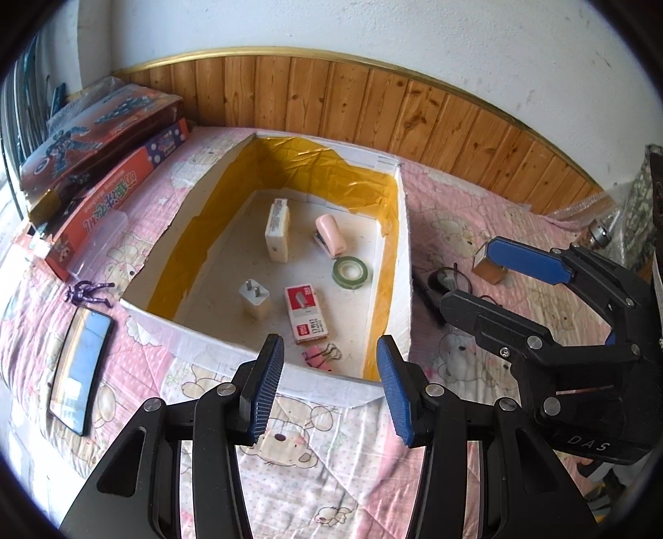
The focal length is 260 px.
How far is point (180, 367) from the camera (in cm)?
24.1
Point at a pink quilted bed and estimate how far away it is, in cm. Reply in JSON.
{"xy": [315, 469], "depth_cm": 20.3}
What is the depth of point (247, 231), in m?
0.369
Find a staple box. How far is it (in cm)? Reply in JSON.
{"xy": [306, 309], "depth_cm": 29.3}
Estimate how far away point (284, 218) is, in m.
0.319
